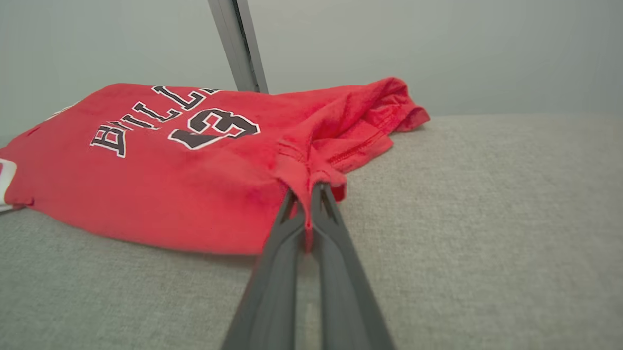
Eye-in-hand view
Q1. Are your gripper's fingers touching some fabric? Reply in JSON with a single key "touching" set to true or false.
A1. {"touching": true}

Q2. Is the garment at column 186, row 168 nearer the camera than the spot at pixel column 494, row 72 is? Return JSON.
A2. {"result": true}

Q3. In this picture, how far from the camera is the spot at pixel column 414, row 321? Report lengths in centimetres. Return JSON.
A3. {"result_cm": 11.3}

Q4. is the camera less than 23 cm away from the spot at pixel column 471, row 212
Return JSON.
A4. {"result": true}

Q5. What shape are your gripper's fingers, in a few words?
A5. Long and narrow, tapering towards the tips

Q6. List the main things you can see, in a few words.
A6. Red jersey, gripper fingers, grey surface, pale wall, grey metal post

